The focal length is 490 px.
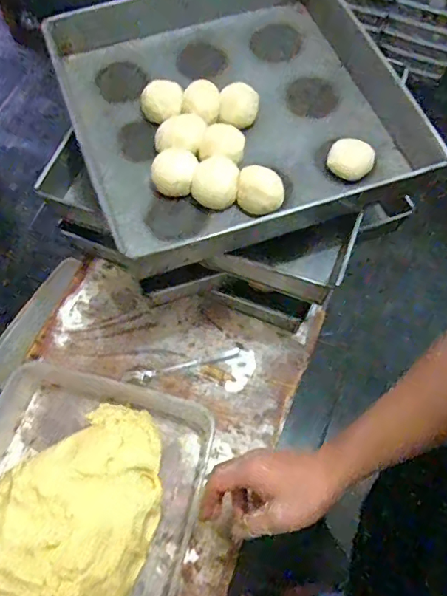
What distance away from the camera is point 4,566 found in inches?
20.93

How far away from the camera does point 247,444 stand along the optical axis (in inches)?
27.45

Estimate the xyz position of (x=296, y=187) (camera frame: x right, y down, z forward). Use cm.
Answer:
(9.8, -14.8, 66.1)

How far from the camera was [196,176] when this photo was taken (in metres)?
0.62

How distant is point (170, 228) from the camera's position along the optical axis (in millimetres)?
634

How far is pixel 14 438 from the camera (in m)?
0.69

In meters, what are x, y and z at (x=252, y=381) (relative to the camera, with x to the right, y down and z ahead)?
(0.043, 0.124, 0.731)

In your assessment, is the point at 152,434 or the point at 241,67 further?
the point at 241,67

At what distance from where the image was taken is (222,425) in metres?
0.71

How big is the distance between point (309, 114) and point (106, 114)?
289mm

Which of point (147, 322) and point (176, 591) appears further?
point (147, 322)

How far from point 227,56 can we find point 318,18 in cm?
16.6

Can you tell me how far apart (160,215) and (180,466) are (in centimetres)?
34.4

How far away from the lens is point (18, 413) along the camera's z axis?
2.318 ft

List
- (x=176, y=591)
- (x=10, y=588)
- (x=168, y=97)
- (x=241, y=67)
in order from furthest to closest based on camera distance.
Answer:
(x=241, y=67) > (x=168, y=97) > (x=176, y=591) > (x=10, y=588)

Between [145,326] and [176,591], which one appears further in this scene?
[145,326]

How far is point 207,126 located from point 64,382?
1.370 feet

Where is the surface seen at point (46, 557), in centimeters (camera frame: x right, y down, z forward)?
(-19.5, 28.6, 53.2)

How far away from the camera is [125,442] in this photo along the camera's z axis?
60.8 cm

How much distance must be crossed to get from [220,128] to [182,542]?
0.55 metres

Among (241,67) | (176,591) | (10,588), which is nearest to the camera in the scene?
(10,588)

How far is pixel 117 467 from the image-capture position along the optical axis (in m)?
0.59

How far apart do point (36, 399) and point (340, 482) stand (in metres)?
0.46
